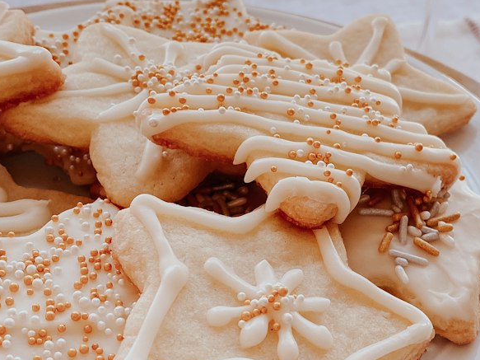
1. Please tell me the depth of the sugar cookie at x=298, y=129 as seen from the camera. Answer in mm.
375 mm
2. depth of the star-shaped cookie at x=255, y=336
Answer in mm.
331 mm
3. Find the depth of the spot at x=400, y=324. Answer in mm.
348 mm
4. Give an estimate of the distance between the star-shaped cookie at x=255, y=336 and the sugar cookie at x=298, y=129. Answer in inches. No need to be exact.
3 in
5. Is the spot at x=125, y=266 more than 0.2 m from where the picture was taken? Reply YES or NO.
YES
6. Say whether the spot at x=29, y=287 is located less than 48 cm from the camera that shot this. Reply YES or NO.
YES
